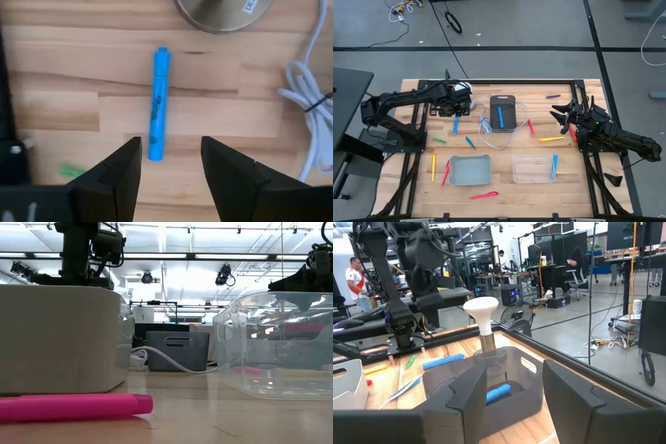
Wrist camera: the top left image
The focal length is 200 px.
[INFO] est. length of the blue marker at [158, 105]: 12.2 cm
[INFO] the blue marker at [158, 105] physical width: 1.6 cm
[INFO] the blue marker at [158, 105] depth from viewpoint: 20.8 cm
